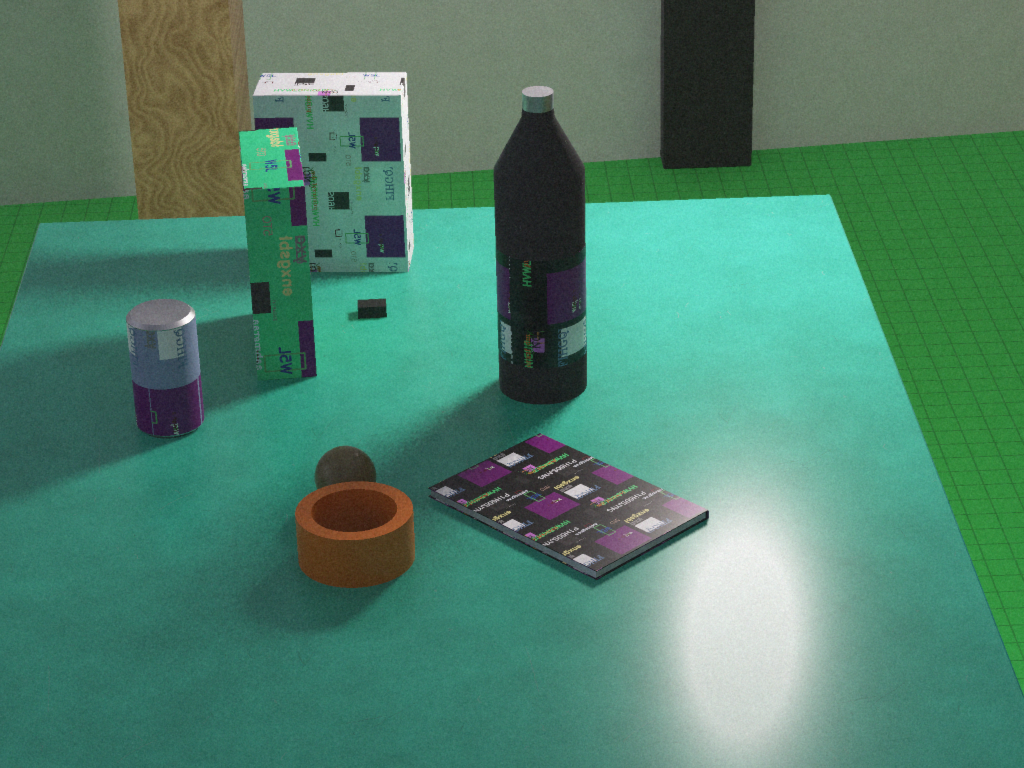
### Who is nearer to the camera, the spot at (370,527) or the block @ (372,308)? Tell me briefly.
Going with the spot at (370,527).

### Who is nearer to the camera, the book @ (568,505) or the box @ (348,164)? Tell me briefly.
Going with the book.

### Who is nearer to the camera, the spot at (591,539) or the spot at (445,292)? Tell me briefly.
Going with the spot at (591,539).

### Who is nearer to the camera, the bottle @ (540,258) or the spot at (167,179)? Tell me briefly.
Going with the bottle @ (540,258).

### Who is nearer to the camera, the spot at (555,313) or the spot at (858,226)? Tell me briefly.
Going with the spot at (555,313).

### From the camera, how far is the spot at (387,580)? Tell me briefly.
About 2.23 meters from the camera.

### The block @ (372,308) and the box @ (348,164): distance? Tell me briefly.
approx 0.17 meters

